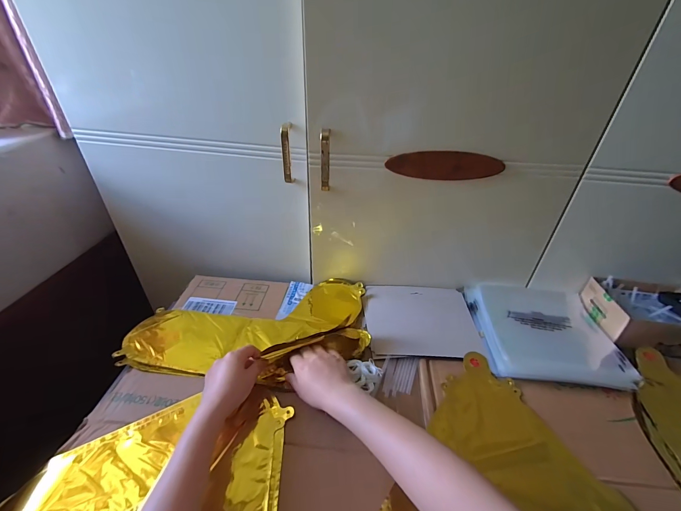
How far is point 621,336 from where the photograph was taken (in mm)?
567

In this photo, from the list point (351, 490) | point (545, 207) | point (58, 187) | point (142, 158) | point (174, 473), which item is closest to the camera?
point (174, 473)

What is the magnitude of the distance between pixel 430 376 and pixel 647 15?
595 millimetres

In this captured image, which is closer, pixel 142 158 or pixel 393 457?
pixel 393 457

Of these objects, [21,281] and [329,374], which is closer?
[329,374]

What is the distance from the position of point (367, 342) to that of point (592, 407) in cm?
35.4

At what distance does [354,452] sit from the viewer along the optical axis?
410 mm

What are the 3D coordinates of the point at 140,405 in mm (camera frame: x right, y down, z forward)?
(-291, 219, 457)

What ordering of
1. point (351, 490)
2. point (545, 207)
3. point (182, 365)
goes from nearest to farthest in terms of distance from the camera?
point (351, 490) < point (182, 365) < point (545, 207)

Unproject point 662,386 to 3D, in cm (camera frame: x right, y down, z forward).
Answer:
(53.9, 22.0, 52.7)

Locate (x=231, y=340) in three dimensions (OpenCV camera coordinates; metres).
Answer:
(-0.191, 0.150, 0.551)

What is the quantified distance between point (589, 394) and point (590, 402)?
1.8 cm

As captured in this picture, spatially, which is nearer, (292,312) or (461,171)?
(461,171)

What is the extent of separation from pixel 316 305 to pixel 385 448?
32.6 centimetres

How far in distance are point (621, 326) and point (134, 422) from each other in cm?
80.2

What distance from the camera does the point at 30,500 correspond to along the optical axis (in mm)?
386

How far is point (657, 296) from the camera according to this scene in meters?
0.65

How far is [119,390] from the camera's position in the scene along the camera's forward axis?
18.89 inches

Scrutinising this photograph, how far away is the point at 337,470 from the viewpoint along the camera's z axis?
1.298 feet

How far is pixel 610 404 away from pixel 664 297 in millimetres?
325

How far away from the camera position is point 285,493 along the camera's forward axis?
378 millimetres

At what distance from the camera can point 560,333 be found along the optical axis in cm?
58.3

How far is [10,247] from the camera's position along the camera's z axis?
663 millimetres
